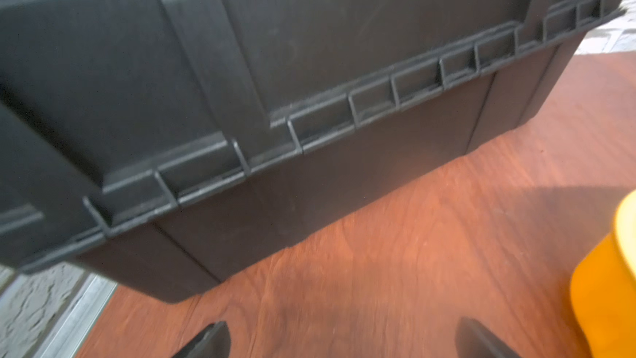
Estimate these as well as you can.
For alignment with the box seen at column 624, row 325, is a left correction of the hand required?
No
